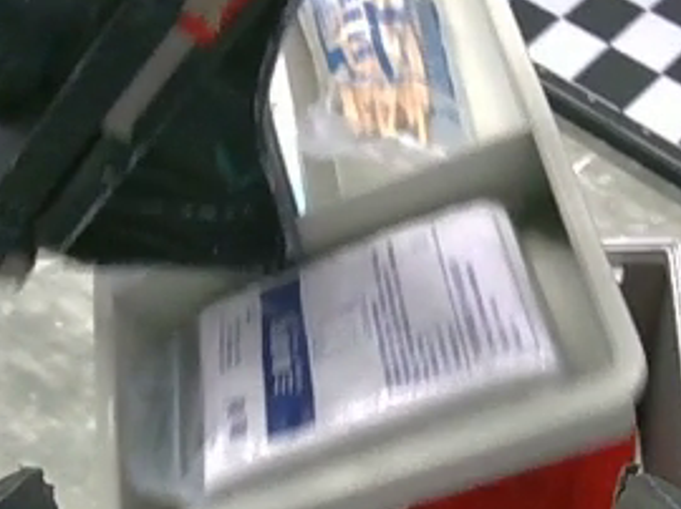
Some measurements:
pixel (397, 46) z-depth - 13 in
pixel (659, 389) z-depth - 15 in
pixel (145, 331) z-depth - 11 in
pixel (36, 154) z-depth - 8 in
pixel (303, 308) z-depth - 11 in
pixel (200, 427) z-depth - 10 in
